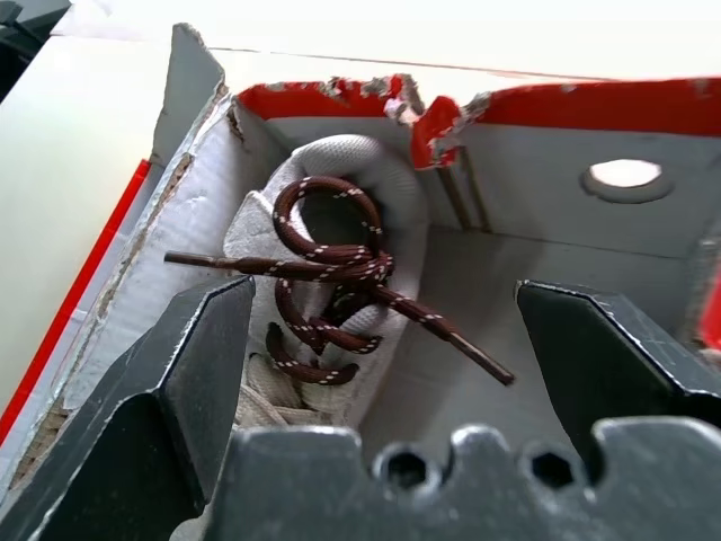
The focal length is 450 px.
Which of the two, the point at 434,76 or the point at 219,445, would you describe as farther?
the point at 434,76

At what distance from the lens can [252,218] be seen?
5.43 inches

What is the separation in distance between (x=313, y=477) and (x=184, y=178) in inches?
4.92

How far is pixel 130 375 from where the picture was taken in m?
0.061

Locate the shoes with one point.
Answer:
(328, 258)

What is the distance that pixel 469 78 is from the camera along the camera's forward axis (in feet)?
0.568

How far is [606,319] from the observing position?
70mm

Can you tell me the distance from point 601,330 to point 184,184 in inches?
5.21

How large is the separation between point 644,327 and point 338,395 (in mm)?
92

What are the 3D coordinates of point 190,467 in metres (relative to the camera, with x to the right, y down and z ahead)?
(-0.023, 0.028, 0.063)

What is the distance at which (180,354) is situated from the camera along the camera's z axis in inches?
2.52

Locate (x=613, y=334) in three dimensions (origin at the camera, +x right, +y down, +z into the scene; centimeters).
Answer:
(4.0, 1.0, 6.8)

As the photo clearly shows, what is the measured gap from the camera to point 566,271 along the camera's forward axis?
0.136m

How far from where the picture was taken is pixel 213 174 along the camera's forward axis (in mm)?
157

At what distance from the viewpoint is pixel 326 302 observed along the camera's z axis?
0.135 meters

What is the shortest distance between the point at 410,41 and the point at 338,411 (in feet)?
0.566

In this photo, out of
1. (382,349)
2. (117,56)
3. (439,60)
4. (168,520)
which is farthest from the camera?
(117,56)

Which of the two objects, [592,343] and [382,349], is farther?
[382,349]
